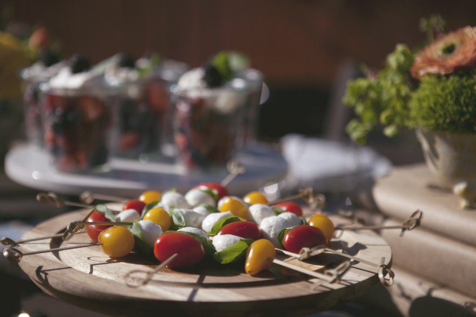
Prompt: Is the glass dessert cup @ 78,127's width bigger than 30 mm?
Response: Yes

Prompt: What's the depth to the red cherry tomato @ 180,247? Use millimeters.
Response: 430

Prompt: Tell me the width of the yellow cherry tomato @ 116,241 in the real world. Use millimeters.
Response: 20

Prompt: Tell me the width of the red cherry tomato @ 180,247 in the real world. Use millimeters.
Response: 19

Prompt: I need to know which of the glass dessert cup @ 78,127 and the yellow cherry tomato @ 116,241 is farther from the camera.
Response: glass dessert cup

